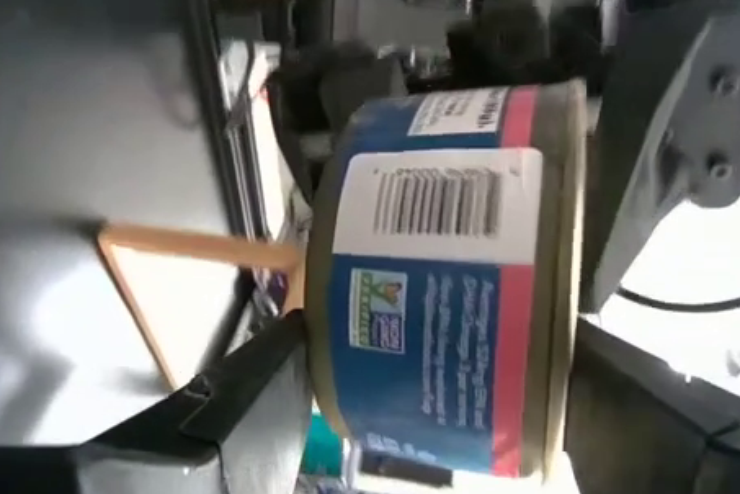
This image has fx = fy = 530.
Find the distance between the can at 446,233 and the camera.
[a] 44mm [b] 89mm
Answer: b
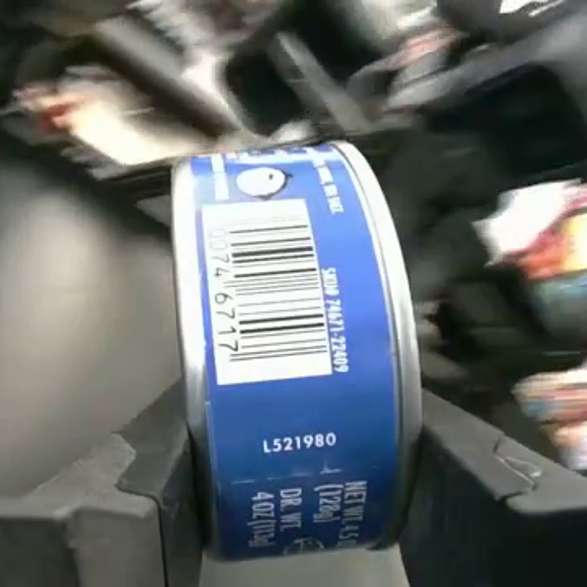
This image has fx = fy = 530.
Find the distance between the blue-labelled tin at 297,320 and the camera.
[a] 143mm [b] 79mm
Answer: b
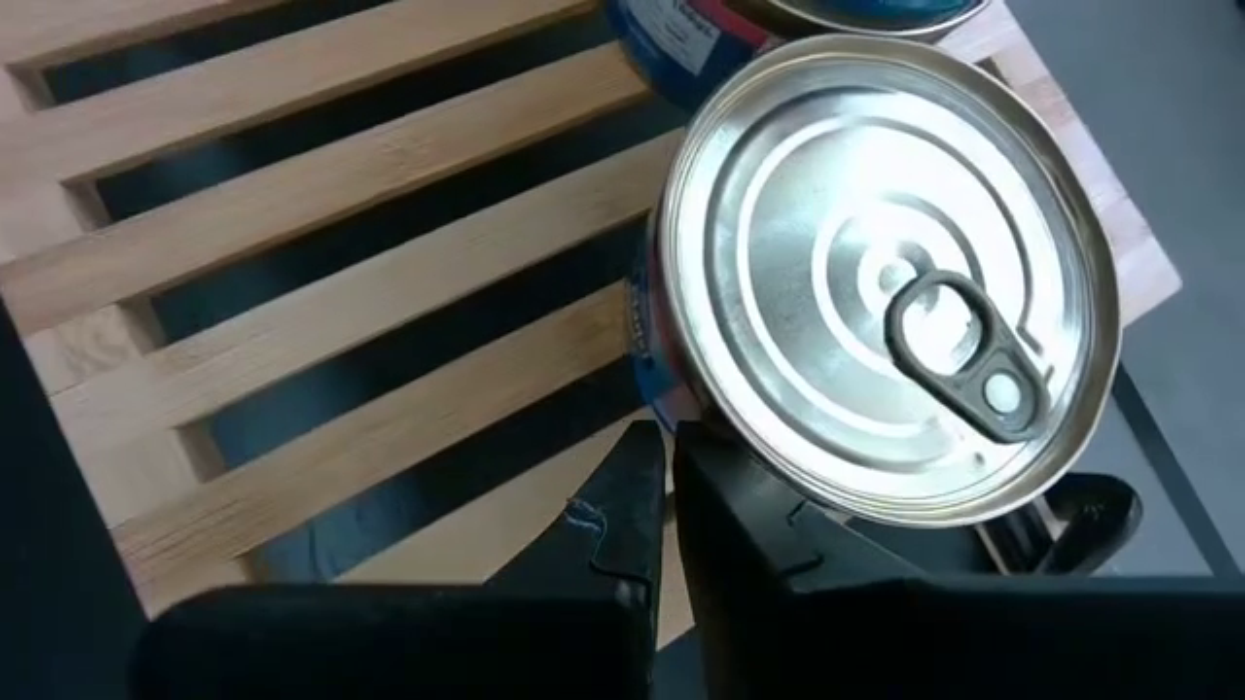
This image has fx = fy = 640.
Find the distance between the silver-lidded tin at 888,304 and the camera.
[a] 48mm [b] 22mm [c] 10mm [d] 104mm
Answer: d
